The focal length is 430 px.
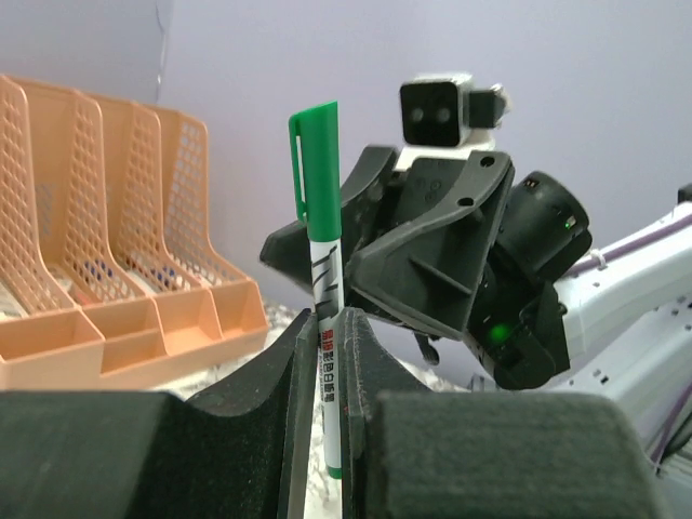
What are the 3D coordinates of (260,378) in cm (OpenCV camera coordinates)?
(-1.8, 2.3, 8.4)

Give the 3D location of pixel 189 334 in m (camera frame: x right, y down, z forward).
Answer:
(-0.218, 0.095, 0.575)

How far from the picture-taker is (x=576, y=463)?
0.100 feet

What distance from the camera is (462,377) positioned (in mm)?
768

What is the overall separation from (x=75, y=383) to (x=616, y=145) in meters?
0.733

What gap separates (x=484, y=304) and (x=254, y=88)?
0.611 m

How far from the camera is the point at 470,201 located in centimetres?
20.4

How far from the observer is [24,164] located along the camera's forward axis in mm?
499

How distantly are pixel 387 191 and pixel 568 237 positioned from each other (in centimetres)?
13.8

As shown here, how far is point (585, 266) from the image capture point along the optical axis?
0.346m

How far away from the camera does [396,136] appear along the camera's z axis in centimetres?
68.6

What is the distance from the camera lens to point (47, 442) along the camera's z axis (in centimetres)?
3.1

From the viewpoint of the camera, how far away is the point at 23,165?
50.2 cm

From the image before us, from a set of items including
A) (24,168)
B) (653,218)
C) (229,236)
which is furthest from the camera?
(229,236)

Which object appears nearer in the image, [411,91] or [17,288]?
[411,91]

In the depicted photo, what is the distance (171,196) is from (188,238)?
0.086 m

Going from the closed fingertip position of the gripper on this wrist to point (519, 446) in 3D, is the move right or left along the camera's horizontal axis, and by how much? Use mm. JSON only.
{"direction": "right", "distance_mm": 20}

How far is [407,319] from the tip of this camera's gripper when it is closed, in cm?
4.8

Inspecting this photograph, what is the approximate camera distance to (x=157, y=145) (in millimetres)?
618

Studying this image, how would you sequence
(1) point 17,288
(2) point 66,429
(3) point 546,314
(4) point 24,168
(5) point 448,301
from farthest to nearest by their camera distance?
(1) point 17,288 → (4) point 24,168 → (3) point 546,314 → (5) point 448,301 → (2) point 66,429

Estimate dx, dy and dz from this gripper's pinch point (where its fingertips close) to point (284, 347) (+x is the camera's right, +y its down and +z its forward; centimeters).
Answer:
(-0.9, 0.2, -4.6)

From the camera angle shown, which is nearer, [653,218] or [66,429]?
[66,429]

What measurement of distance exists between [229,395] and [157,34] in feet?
2.793

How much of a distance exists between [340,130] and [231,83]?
21.9cm

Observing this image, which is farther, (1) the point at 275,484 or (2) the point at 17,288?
(2) the point at 17,288

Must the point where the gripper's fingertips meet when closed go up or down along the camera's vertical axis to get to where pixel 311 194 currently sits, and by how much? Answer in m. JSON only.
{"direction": "up", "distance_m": 0.040}

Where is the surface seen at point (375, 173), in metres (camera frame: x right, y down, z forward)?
(0.015, -0.052, 0.242)
